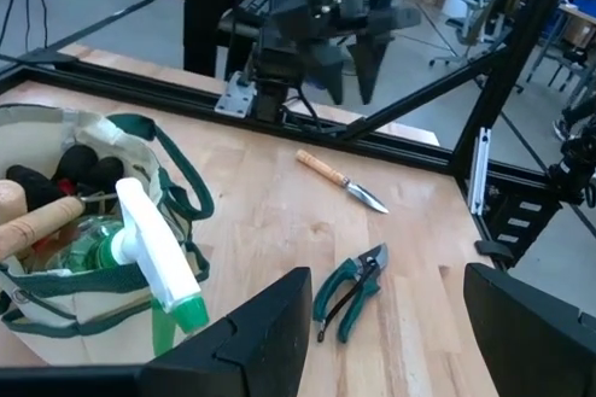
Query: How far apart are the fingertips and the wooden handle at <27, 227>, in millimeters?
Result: My estimate: 201 mm.
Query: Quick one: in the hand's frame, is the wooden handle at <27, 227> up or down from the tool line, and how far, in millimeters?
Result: Move 22 mm down.
